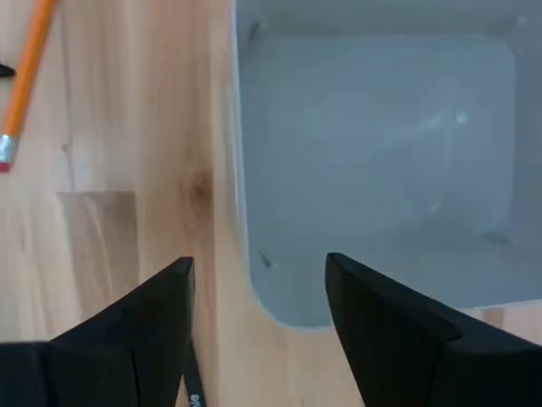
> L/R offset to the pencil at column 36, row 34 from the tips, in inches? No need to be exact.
Left: 4 inches
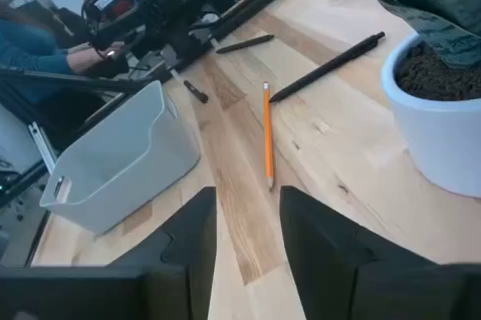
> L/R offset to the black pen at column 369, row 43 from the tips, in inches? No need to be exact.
Right: 6 inches
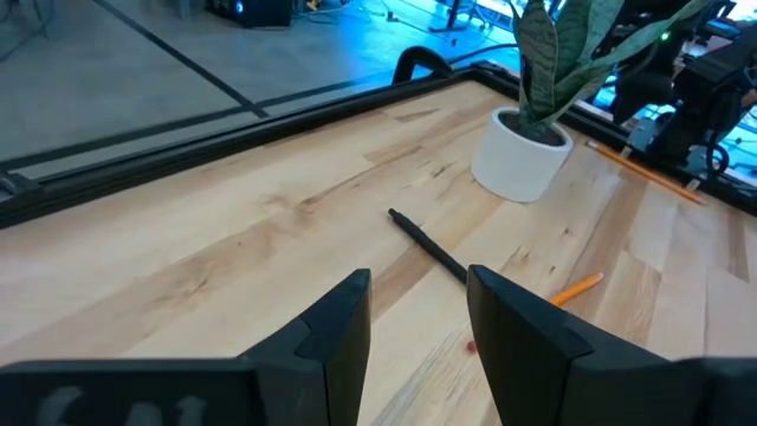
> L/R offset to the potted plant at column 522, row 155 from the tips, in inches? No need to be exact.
Right: 6 inches
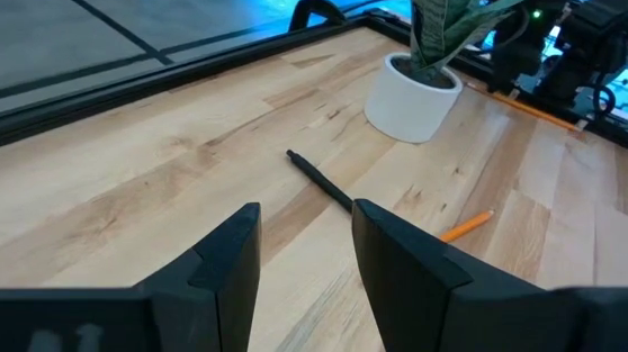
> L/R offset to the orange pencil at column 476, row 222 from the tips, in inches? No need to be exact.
Right: 8 inches
